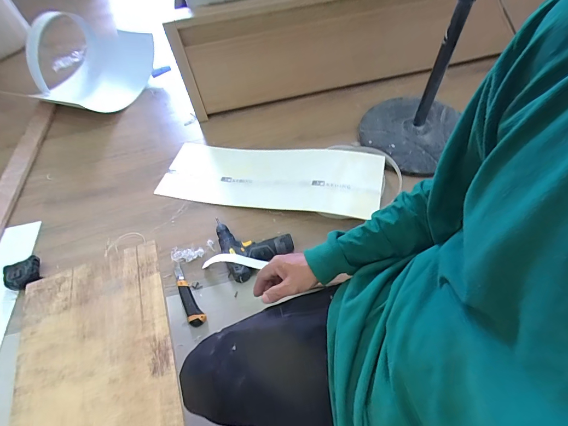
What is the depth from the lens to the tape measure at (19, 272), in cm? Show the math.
Edge pixels: (3, 282), (40, 267)
Real size across the view ≈ 11.2 cm
Size in pixels = √((40 - 3)² + (282 - 267)²) = 40 px
Focal length ≈ 310 px
Distance from the camera = focal length · real size / size in pixels = 310 · 11.2 / 40 = 86.8 cm
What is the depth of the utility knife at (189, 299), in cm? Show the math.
Edge pixels: (174, 267), (203, 324)
Real size across the view ≈ 16.9 cm
Size in pixels = √((203 - 174)² + (324 - 267)²) = 64 px
Distance from the camera = focal length · real size / size in pixels = 310 · 16.9 / 64 = 81.9 cm
